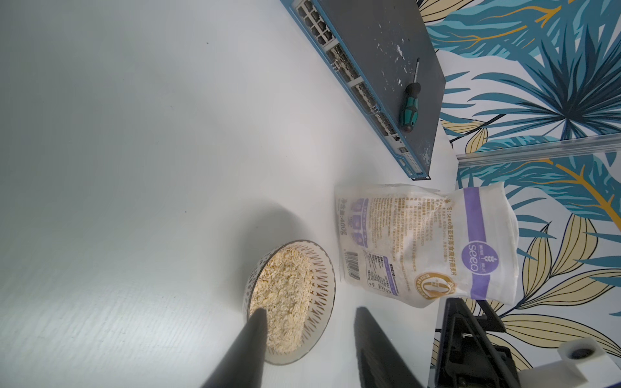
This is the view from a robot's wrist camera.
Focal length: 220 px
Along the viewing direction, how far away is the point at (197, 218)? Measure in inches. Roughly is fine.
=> Approximately 9 inches
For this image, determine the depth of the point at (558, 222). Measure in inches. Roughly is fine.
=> Approximately 23 inches
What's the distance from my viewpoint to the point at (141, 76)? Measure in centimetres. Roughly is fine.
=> Approximately 19 centimetres
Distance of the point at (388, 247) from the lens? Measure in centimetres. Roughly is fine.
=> Approximately 28 centimetres
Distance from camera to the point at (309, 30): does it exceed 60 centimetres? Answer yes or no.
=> No
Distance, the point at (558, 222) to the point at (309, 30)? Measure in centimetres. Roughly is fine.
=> Approximately 79 centimetres
